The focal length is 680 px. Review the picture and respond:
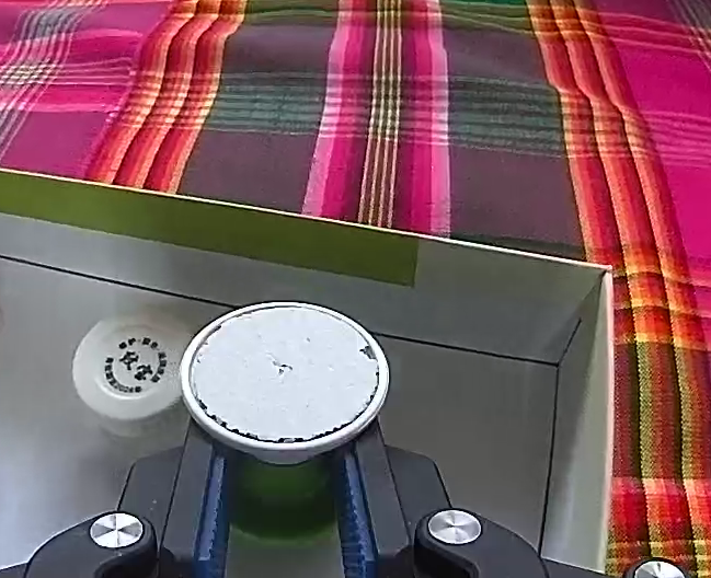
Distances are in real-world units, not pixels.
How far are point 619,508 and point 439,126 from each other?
123 millimetres

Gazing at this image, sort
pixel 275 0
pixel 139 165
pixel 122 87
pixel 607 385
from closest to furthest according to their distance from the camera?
pixel 607 385
pixel 139 165
pixel 122 87
pixel 275 0

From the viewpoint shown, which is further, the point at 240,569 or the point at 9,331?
the point at 9,331

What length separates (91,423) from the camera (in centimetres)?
14.0

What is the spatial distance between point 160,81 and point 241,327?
5.32 inches

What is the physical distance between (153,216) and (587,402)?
0.311ft

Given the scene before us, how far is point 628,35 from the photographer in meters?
0.237

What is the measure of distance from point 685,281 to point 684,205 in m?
0.030

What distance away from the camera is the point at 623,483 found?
0.435 feet

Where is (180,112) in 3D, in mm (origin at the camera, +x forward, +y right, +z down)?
(206, -56, -57)

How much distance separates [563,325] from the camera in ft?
0.447

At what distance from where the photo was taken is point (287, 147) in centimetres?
19.5

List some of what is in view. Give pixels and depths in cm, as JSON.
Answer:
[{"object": "white round lid", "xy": [286, 379], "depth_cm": 10.8}]

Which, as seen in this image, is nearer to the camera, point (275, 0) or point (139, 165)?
point (139, 165)

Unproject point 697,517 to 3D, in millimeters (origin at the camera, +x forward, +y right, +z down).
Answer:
(126, 74, 50)

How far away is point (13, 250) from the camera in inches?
6.32

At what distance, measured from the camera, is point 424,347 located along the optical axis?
0.151 metres

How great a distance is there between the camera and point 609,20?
0.242 meters
